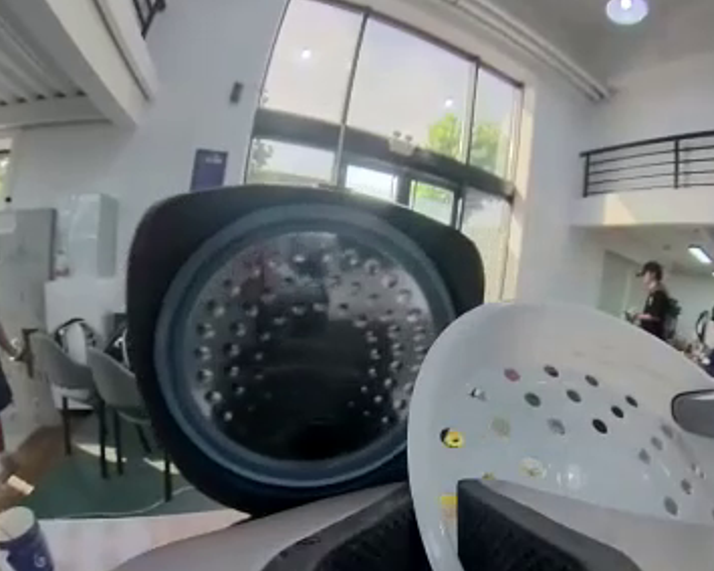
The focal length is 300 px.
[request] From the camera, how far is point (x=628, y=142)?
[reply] 3416 millimeters
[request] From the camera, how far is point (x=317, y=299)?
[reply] 226 millimeters
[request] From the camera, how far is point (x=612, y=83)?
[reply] 3629 millimeters
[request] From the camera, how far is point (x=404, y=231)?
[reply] 213 millimeters
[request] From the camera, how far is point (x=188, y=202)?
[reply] 181 millimeters
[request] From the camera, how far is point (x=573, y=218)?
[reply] 4229 millimeters
